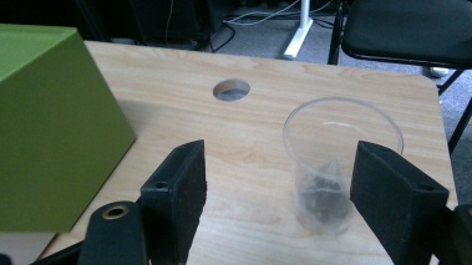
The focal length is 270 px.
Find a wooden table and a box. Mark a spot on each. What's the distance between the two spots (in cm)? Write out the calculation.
Wooden table: at (257, 261), depth ≈ 20.8 cm
Box: at (45, 125), depth ≈ 20.3 cm
Offset in the image plane ≈ 19.2 cm
Depth offset = 20.8 − 20.3 = 0.5 cm
Distance = √(offset in the image plane² + depth offset²) = √(19.2² + 0.5²) = 19.2 cm
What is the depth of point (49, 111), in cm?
20.4
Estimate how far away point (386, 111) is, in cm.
30.7
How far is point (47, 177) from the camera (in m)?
0.211
